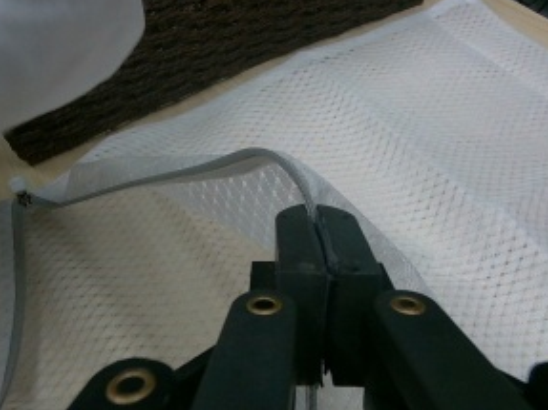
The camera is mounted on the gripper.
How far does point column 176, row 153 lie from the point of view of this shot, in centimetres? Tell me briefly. Somewhere near 27.7 centimeters.
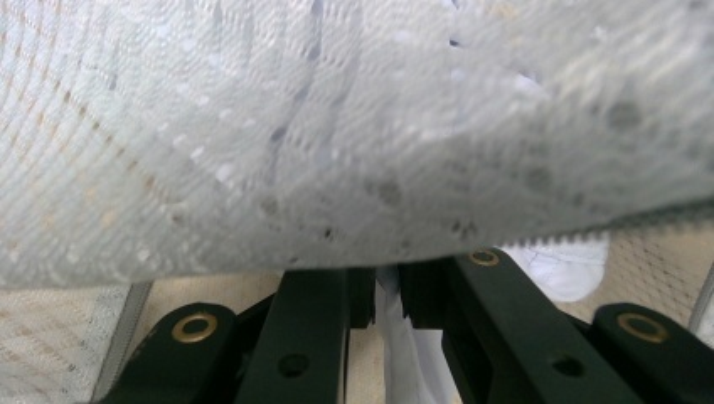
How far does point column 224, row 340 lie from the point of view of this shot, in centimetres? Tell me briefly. Somewhere near 5.6 centimeters.
